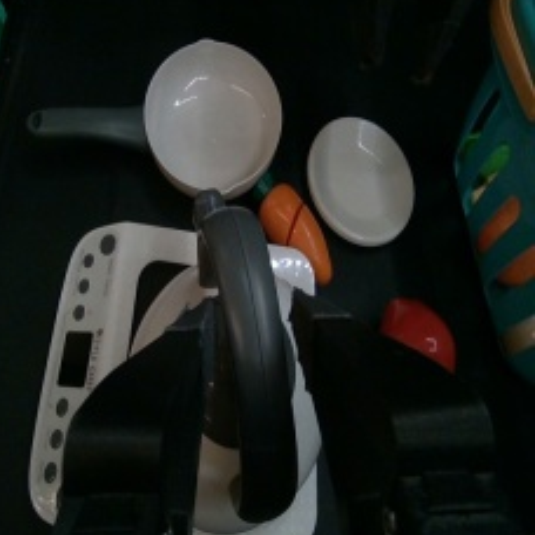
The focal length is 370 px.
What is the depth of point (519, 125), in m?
0.24
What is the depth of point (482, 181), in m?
0.30
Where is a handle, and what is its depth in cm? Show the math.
Location: (125, 127)
Edges: (29, 127), (144, 127)
Size in pixels = 144 − 29 = 115 px
Real size ≈ 8.7 cm
Distance from the camera = focal length × real size / size in pixels = 370 × 8.7 / 115 = 28.0 cm
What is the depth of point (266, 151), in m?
0.31
